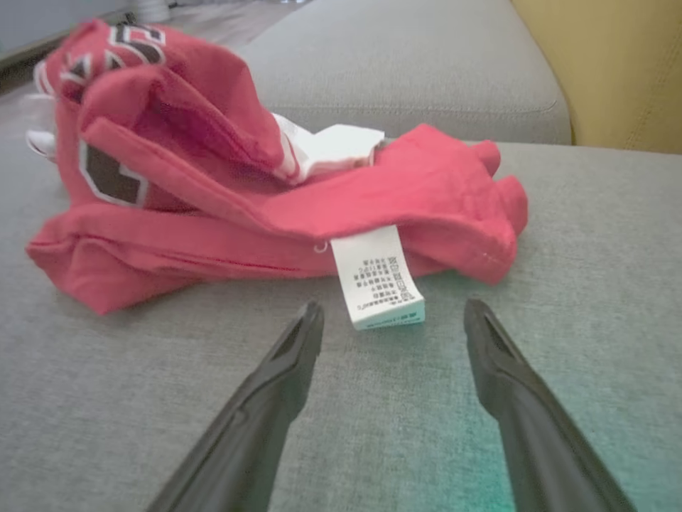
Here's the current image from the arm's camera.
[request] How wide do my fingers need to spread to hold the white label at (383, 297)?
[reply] 2.5 cm
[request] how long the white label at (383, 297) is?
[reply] 3.5 cm
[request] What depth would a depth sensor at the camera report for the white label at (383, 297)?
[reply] 12.1 cm
